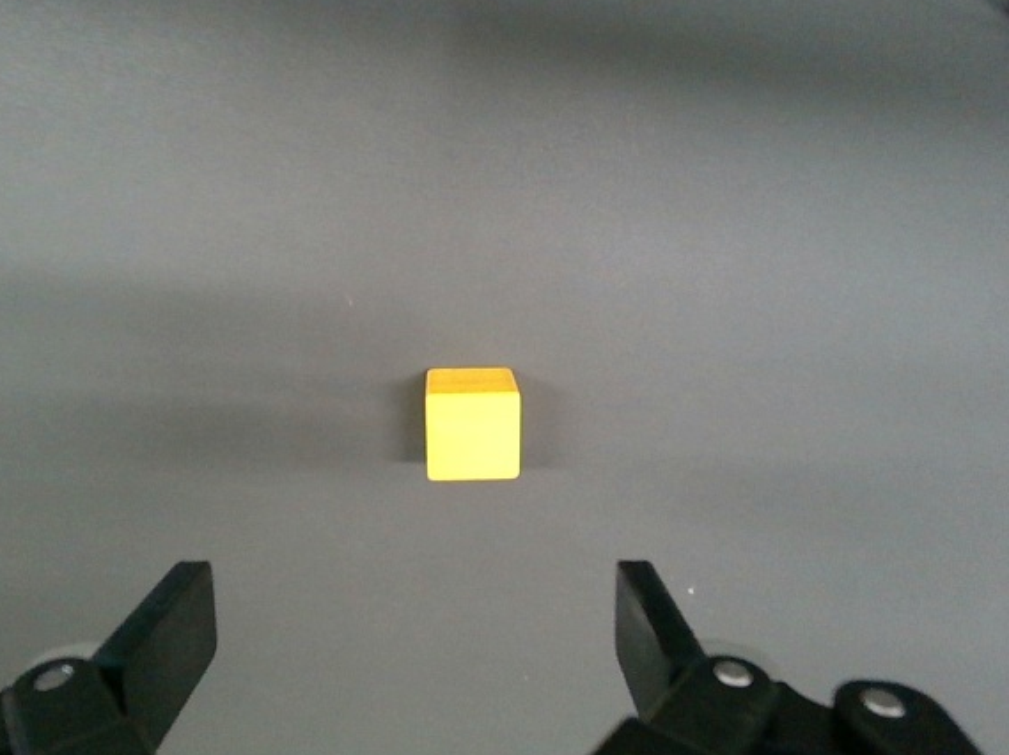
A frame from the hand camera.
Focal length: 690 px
Would you mind estimating how wide the small bright yellow cube block near (470, 401) is?

roughly 5.1 cm

